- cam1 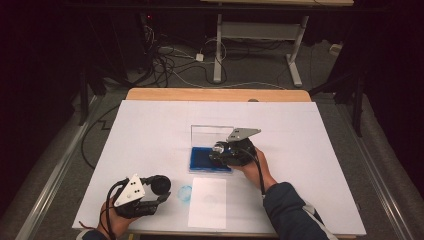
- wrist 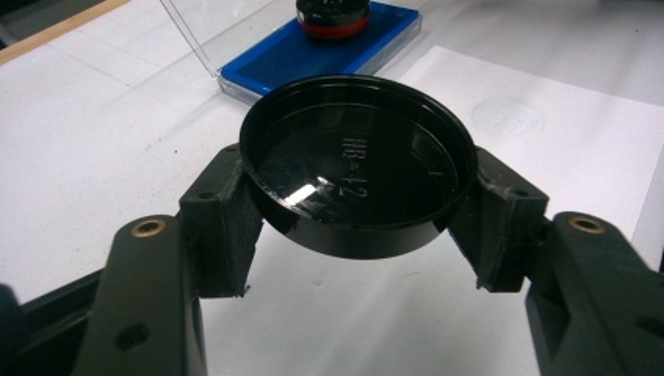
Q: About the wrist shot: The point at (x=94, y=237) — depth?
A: 181 mm
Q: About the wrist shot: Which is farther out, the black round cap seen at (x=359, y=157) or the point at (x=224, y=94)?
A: the point at (x=224, y=94)
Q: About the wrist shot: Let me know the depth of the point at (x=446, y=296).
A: 141 mm
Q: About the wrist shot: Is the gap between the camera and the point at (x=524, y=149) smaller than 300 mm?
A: yep
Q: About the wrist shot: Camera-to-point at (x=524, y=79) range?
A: 219 mm
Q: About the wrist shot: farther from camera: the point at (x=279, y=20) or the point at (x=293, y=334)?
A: the point at (x=279, y=20)
